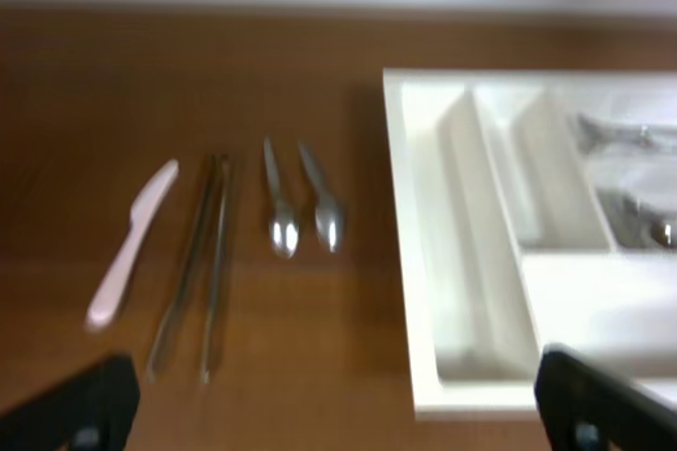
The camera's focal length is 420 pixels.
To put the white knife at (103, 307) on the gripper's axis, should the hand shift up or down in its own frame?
down
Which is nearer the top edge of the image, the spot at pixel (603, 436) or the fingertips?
the fingertips
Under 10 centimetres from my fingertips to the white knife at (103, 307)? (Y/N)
N
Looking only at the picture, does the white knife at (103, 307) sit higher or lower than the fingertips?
higher
